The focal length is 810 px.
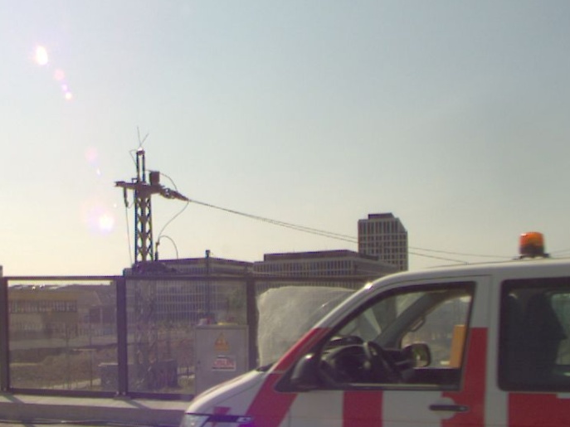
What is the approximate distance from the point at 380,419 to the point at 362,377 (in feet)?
2.60

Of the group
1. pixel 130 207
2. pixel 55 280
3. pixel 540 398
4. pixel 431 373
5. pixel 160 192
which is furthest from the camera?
pixel 160 192

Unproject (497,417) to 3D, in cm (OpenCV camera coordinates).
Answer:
(110, 103, 440)

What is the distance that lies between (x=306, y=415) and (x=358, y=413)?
0.32 m

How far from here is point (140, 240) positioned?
2405 cm

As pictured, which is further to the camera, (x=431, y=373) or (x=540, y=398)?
(x=431, y=373)

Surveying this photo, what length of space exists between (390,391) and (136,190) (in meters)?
20.2

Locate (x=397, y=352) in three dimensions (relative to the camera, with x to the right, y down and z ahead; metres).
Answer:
(0.80, 0.98, 6.08)

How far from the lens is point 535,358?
14.8ft

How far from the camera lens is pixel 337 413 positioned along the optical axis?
4742 millimetres

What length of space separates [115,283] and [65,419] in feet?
7.10

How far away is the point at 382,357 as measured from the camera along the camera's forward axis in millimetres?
5159

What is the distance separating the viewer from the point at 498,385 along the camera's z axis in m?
4.47

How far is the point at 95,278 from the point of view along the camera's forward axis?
1239 centimetres

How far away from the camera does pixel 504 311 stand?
4.57 m

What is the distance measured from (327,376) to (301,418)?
293mm

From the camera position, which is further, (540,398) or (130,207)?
(130,207)

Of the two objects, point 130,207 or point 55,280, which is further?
point 130,207

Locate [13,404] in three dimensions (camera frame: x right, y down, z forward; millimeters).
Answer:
(-4040, 2697, 11508)

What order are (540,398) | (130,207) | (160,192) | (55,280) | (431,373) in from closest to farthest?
1. (540,398)
2. (431,373)
3. (55,280)
4. (130,207)
5. (160,192)

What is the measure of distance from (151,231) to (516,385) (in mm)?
20348

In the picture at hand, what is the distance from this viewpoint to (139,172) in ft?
78.6

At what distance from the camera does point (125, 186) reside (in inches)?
914
